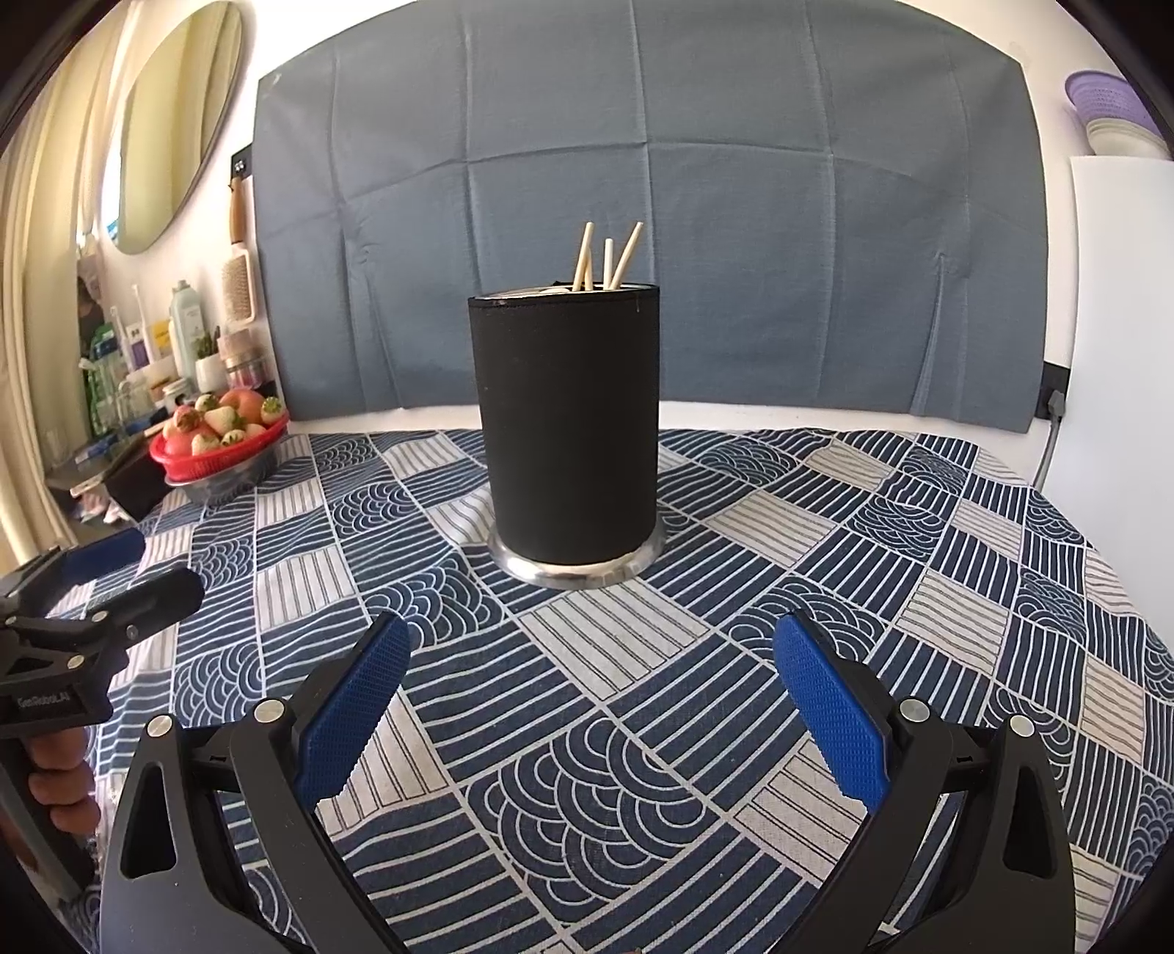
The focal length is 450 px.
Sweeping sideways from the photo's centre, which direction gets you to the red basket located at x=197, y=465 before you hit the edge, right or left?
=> Left
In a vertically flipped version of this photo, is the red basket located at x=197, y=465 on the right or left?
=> Left
